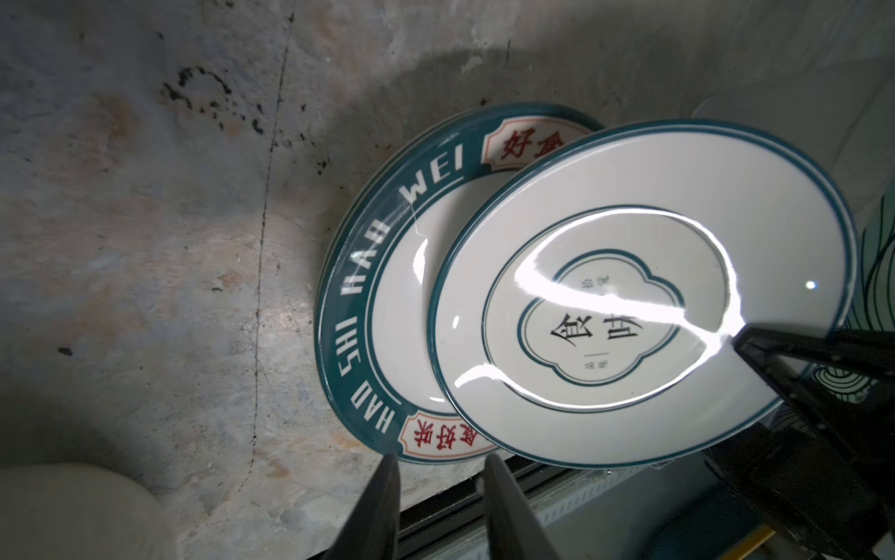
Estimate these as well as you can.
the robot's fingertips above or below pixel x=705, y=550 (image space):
above
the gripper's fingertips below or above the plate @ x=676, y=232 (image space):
below
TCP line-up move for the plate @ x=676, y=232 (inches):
right 4.3, then up 1.8
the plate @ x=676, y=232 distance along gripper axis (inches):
3.0
